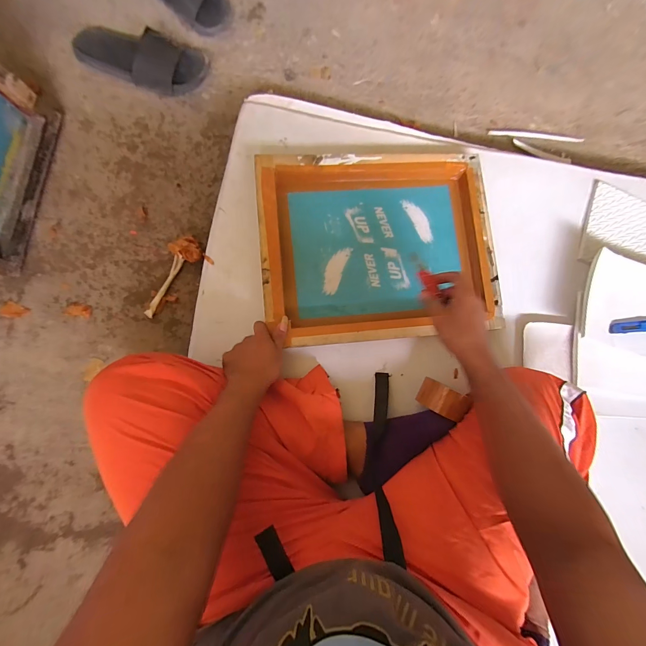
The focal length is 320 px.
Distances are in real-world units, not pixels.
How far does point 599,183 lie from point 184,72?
3.113 ft

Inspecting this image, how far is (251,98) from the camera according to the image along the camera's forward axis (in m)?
0.647

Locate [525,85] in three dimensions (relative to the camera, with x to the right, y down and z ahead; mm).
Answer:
(525, -617, 821)

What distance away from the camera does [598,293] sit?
62.3cm

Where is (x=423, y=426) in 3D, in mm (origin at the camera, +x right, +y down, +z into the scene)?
(172, 177, 541)

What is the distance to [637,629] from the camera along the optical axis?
0.258 meters

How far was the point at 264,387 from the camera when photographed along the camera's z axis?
492mm

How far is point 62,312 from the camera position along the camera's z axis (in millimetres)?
624

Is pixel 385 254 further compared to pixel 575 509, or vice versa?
pixel 385 254

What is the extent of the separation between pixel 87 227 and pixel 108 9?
503mm

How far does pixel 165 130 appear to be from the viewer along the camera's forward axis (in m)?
0.690

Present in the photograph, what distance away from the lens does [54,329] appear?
0.621m

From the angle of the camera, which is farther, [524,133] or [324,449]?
[524,133]

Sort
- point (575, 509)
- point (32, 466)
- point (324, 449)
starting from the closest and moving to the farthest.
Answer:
point (575, 509) < point (324, 449) < point (32, 466)

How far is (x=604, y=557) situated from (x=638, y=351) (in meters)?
0.481

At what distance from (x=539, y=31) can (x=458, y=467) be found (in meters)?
1.105

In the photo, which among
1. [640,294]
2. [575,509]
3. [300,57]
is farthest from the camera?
[300,57]

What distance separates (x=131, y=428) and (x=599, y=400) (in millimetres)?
848

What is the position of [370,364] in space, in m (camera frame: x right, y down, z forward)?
(0.095, 0.082, 0.627)

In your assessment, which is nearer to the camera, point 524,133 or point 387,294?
point 387,294

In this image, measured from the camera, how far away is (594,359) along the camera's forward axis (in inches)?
24.64

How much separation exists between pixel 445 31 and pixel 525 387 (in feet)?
2.877

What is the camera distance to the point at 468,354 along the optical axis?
1.458 ft
